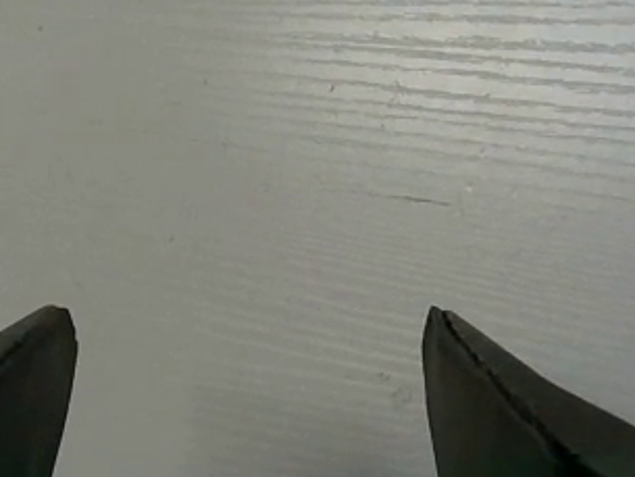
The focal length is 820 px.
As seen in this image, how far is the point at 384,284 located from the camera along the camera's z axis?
9.15 inches

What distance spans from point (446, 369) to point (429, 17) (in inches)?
5.10

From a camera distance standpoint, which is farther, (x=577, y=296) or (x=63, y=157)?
(x=63, y=157)

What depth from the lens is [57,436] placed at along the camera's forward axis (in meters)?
0.140

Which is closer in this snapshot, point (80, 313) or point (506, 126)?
point (506, 126)

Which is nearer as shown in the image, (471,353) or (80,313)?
(471,353)

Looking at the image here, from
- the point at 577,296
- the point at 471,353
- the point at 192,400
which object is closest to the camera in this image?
the point at 471,353

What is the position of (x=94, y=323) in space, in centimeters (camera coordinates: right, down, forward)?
(-7.2, 2.7, 25.9)

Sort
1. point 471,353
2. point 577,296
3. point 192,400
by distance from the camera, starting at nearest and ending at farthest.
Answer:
1. point 471,353
2. point 577,296
3. point 192,400

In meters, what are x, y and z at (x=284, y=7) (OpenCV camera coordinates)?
(-0.010, -0.069, 0.244)

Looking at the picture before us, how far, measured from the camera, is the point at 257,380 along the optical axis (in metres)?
0.243

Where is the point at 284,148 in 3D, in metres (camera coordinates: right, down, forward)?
(-0.010, -0.027, 0.243)

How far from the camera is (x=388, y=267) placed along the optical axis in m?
0.232

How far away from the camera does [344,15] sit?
23.8cm

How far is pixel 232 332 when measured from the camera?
0.805 feet

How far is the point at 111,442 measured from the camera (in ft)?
0.840

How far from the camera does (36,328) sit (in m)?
0.129

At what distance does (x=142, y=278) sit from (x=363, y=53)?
0.097 m

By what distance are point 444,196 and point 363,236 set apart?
25 millimetres

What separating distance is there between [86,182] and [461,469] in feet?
0.583

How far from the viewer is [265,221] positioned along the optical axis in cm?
24.3

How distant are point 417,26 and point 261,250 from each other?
79 mm

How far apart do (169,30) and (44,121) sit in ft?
0.174
